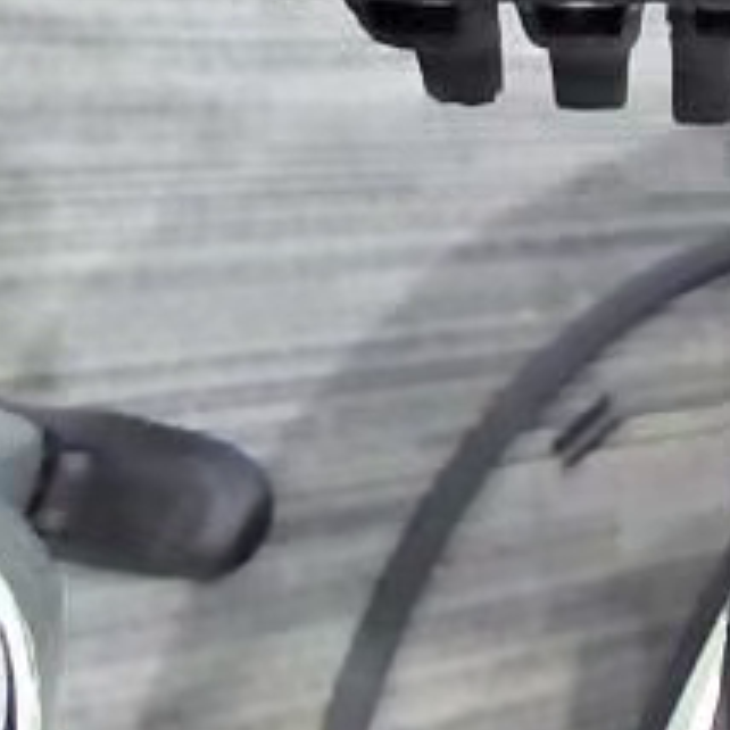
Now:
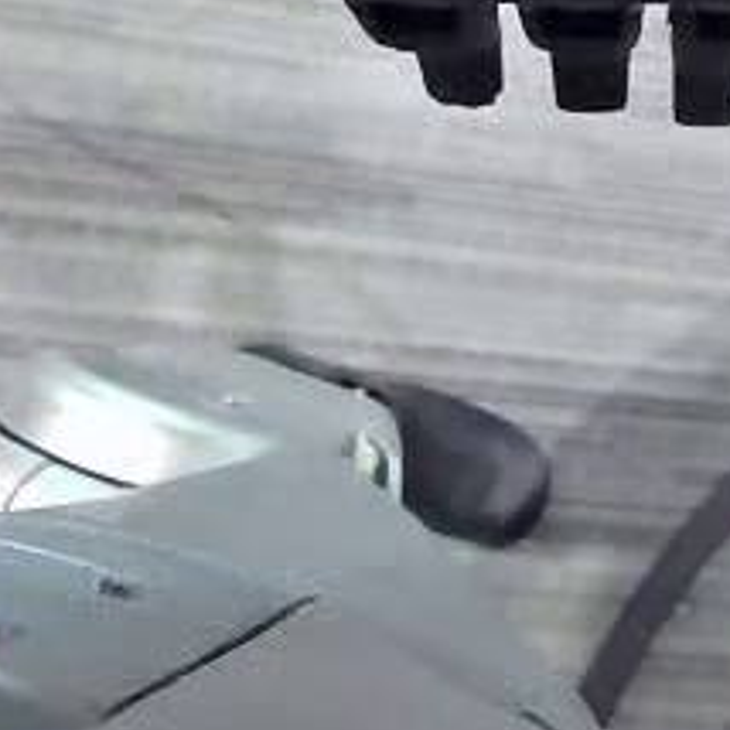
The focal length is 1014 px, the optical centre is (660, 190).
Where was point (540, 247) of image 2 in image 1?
[224, 242]
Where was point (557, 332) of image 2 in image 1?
[260, 328]
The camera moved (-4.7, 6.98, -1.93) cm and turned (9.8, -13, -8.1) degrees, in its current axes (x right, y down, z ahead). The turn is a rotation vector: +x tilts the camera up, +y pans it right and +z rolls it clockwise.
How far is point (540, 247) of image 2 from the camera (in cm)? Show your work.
In image 1: (224, 242)
Lens distortion: small
Corrected for the turn = (224, 242) rotated by (-9.8, 13, 8.1) degrees = (456, 366)
Disparity in y = 366 - 247 = 119 px
Pixels from centre = 366 - 190 = 176 px
Depth = (focal length · move down - pixels from centre · move ahead) / disparity = (1014 · 6.98 - 176 · (-1.93)) / 119 = (7077.72 - (-339.68)) / 119 = 7417.4 / 119 = 62.3 cm
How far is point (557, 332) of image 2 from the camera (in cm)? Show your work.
In image 1: (260, 328)
Lens distortion: small
Corrected for the turn = (260, 328) rotated by (-9.8, 13, 8.1) degrees = (472, 455)
Disparity in y = 455 - 332 = 123 px
Pixels from centre = 455 - 190 = 265 px
Depth = (focal length · move down - pixels from centre · move ahead) / disparity = (1014 · 6.98 - 265 · (-1.93)) / 123 = (7077.72 - (-511.45)) / 123 = 7589.17 / 123 = 61.7 cm
